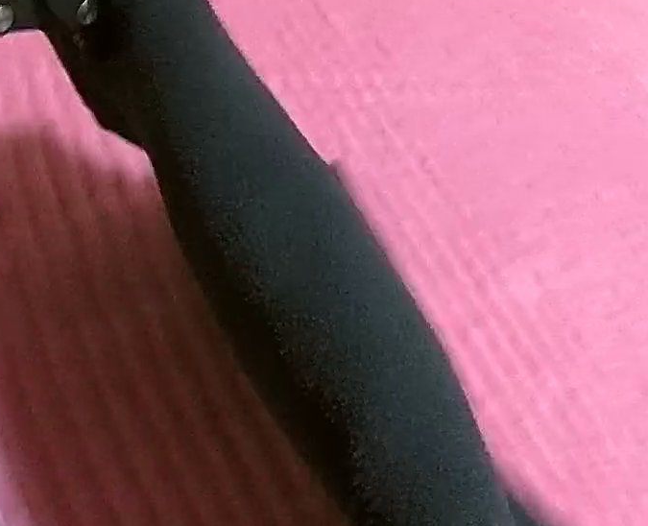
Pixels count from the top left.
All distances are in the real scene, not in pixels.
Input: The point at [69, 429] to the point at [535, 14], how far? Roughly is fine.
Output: Roughly 0.60 m.
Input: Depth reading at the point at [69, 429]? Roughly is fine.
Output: Roughly 0.28 m.
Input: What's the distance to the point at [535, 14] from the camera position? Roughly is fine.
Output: Roughly 0.68 m.
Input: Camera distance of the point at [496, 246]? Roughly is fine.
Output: Roughly 0.46 m.
